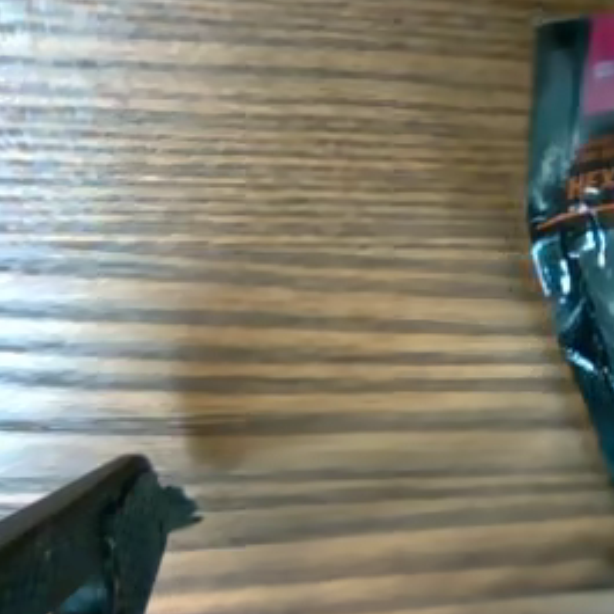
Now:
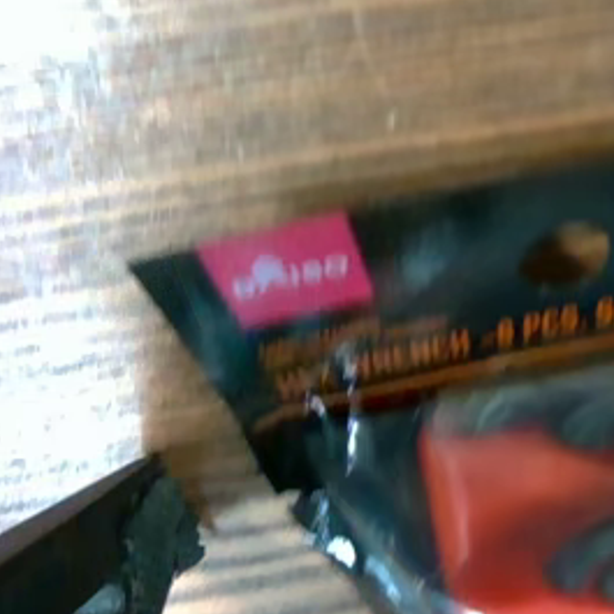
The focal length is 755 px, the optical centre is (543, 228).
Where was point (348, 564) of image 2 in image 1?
[595, 362]
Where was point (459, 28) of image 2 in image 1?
out of view
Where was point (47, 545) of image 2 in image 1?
on the gripper
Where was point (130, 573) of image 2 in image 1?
on the gripper
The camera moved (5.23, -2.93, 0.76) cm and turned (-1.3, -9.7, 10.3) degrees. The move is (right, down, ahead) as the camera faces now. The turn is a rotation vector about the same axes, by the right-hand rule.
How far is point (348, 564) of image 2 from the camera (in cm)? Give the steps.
In image 1: (595, 362)
Lens distortion: small
Without the rotation = (595, 362) rotated by (1.3, 9.7, -10.3) degrees = (748, 325)
Parallax in x = 748 - 348 = 400 px
Pixels from centre = 748 - 543 = 205 px
Depth = (focal length * move right - pixels from centre * move ahead) / parallax = (755 * 5.23 - 205 * 0.76) / 400 = (3948.65 - 155.8) / 400 = 3792.85 / 400 = 9.5 cm
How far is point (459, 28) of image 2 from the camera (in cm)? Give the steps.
In image 1: out of view, so can't triangulate
Depth by eye: about 8.2 cm
